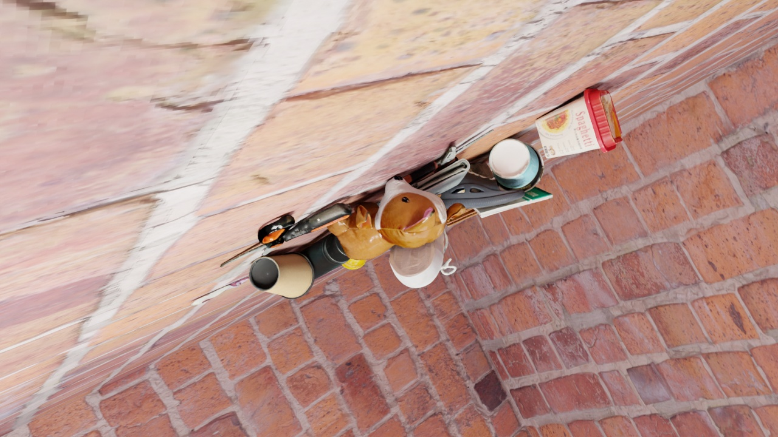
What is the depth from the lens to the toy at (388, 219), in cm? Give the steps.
Opposite edges: (350, 259), (435, 194)
Real size across the line of sight ≈ 16.9 cm
Size in the image = √((435 − 350)² + (259 − 194)²) = 107 px
Focal length ≈ 560 px
Distance from the camera = focal length × real size / size in the image = 560 × 16.9 / 107 = 88.4 cm
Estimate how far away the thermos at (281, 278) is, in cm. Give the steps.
Opposite edges: (248, 275), (314, 275)
Real size across the line of sight ≈ 12.3 cm
Size in the image = 314 − 248 = 66 px
Distance from the camera = focal length × real size / size in the image = 560 × 12.3 / 66 = 104.4 cm
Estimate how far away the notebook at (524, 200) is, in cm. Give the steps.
Opposite edges: (476, 211), (547, 191)
Real size across the line of sight ≈ 15.9 cm
Size in the image = √((547 − 476)² + (211 − 191)²) = 74 px
Distance from the camera = focal length × real size / size in the image = 560 × 15.9 / 74 = 120.3 cm
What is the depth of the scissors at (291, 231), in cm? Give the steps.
Opposite edges: (220, 265), (351, 211)
Real size across the line of sight ≈ 21.0 cm
Size in the image = √((351 − 220)² + (265 − 211)²) = 142 px
Distance from the camera = focal length × real size / size in the image = 560 × 21.0 / 142 = 82.8 cm
